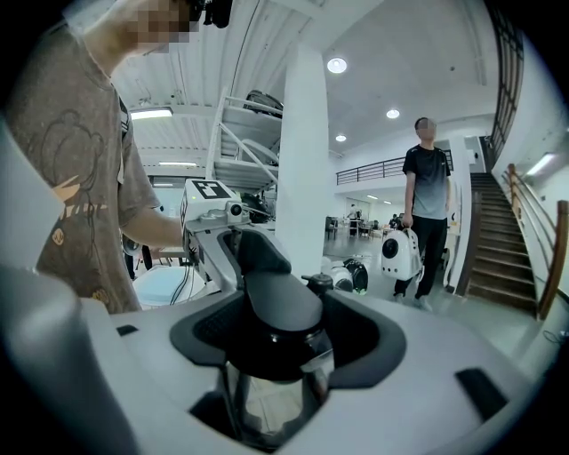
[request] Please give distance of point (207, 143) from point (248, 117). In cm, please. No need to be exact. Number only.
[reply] 322
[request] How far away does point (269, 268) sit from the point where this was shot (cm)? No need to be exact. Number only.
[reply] 17
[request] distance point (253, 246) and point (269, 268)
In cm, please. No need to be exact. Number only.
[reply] 4
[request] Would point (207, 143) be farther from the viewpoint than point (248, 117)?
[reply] yes
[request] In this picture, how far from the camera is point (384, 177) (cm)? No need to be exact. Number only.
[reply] 493
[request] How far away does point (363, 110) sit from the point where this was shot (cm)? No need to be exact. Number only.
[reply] 390
